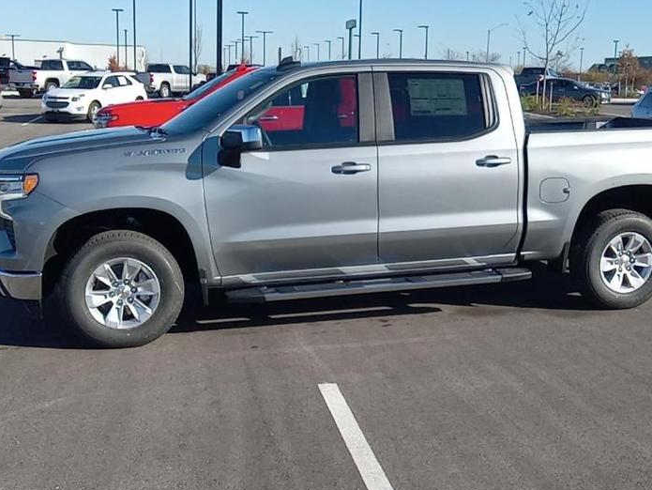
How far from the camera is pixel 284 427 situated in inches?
191

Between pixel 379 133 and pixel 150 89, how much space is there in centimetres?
3946

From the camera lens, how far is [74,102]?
2843cm

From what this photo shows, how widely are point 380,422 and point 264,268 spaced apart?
1830mm

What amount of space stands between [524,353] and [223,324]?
7.66 feet

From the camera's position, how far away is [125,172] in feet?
19.7

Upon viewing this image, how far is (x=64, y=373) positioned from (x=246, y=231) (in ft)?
5.06

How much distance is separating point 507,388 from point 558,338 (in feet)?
3.95

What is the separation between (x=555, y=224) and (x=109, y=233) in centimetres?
340

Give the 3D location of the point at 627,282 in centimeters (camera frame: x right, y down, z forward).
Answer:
(251, 31, 715)

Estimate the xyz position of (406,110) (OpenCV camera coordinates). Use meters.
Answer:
(0.61, -1.02, 6.57)

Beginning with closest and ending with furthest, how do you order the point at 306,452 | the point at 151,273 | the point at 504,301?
the point at 306,452, the point at 151,273, the point at 504,301

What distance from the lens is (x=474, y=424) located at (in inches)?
192

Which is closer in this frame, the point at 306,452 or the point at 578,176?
the point at 306,452

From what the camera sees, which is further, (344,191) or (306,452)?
(344,191)

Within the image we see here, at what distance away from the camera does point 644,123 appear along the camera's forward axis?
7872 millimetres

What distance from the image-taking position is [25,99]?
45346 mm

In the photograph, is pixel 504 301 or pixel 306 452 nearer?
pixel 306 452

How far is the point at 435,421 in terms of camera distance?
492 cm

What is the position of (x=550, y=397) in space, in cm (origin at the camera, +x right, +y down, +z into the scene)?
(137, 93, 526)

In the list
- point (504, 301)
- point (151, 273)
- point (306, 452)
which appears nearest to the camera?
point (306, 452)

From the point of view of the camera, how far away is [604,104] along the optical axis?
51.8 meters

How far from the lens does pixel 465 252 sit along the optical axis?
6.71m
